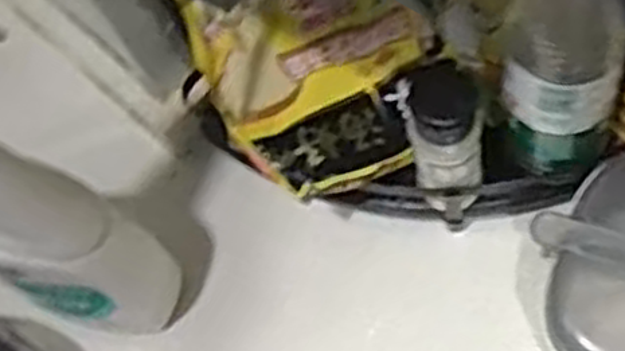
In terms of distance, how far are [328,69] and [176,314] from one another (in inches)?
7.07

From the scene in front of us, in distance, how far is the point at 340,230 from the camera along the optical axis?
23.52 inches

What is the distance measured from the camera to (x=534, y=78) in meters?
0.46

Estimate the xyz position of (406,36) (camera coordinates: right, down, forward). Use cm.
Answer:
(5.7, -8.3, 57.3)

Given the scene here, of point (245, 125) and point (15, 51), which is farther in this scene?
point (15, 51)

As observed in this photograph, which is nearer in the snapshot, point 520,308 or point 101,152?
point 520,308

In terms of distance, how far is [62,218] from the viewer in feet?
1.58

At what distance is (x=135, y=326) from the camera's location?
58.5cm

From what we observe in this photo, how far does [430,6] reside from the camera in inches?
22.69

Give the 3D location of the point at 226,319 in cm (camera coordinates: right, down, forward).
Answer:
(-5.2, 9.0, 60.2)

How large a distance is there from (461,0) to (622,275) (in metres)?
0.19

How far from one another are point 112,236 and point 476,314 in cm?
21.7

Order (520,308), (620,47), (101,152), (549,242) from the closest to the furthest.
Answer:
(620,47) < (549,242) < (520,308) < (101,152)

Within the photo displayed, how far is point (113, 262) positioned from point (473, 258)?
21.4 centimetres

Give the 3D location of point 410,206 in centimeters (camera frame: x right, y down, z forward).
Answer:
(6.0, 1.9, 57.6)

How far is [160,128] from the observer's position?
24.83 inches

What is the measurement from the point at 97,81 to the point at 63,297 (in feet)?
0.64

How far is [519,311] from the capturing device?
1.861 ft

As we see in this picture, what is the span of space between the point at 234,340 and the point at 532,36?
271 mm

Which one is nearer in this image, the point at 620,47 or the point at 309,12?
the point at 620,47

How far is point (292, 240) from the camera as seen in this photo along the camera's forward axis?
0.60 metres

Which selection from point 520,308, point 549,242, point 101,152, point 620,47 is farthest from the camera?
point 101,152

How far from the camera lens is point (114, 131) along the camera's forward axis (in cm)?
70.2
